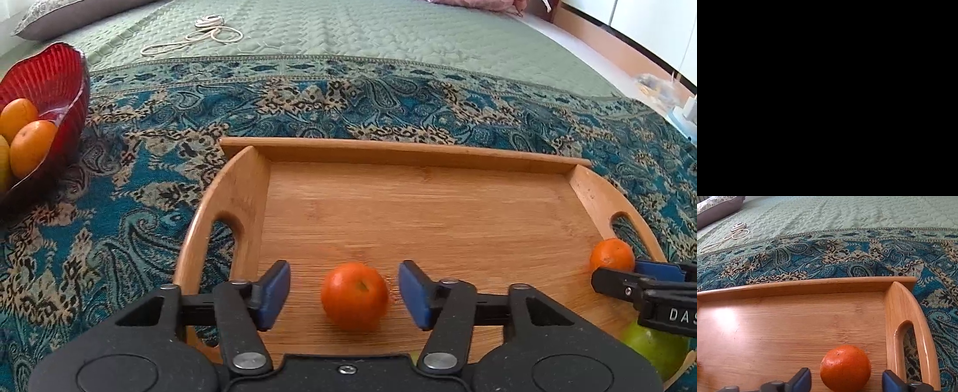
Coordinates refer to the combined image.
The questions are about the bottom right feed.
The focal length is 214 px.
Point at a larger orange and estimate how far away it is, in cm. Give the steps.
Position in the image: (845, 373)
Opposite edges: (820, 369), (871, 369)
Apparent size = 871 - 820 = 51 px
Real size ≈ 3.5 cm
Depth = focal length × real size / apparent size = 214 × 3.5 / 51 = 14.7 cm
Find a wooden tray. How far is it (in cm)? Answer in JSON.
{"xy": [781, 322], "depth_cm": 24.5}
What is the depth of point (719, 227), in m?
0.792
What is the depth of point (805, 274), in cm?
33.4
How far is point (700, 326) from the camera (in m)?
0.260
